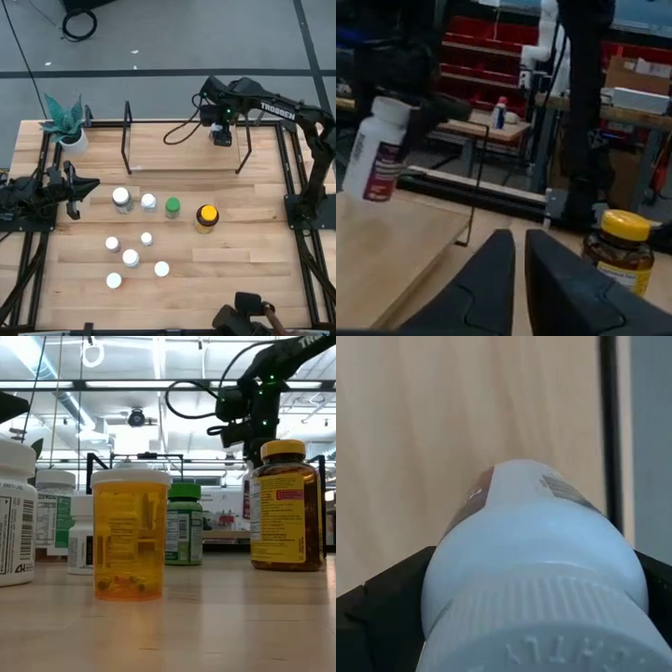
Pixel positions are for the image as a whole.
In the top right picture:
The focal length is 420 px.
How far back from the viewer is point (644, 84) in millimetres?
2783

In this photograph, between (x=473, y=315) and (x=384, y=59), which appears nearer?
(x=473, y=315)

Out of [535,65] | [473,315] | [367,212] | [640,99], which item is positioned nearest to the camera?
[473,315]

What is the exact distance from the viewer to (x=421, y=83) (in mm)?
480

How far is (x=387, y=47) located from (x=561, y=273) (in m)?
0.429

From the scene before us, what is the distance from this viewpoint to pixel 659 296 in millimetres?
576

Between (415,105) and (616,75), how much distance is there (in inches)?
98.59

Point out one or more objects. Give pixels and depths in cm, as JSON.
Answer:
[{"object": "red label", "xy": [383, 152], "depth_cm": 50.8}]

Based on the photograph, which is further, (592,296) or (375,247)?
(375,247)

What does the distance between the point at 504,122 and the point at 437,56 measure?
6.971 feet

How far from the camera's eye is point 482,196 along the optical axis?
32.24 inches

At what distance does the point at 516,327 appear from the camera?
43.8 centimetres

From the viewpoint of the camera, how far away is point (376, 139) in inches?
19.77

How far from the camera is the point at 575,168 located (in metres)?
0.731

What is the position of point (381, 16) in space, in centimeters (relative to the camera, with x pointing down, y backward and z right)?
(-16.5, -45.4, -13.3)

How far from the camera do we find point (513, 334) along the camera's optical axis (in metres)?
0.427

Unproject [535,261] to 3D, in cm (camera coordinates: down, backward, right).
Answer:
(2.0, -9.1, 0.7)

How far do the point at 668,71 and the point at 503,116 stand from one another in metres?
1.170
